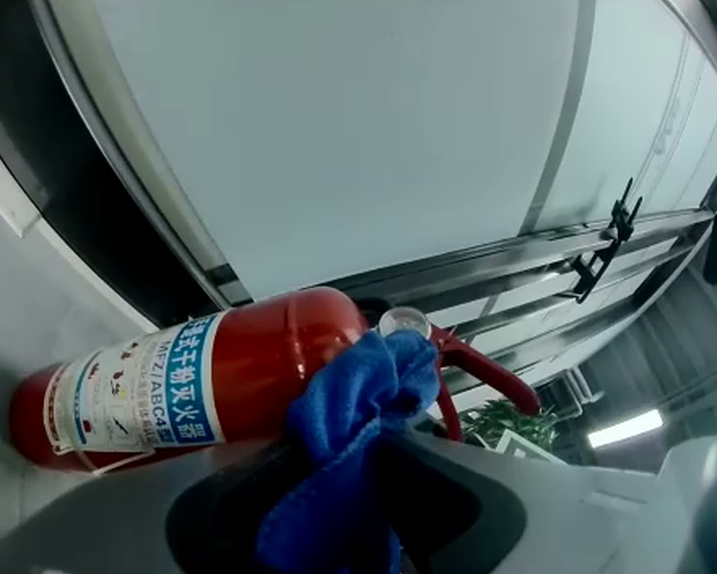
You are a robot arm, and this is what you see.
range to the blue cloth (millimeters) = 83
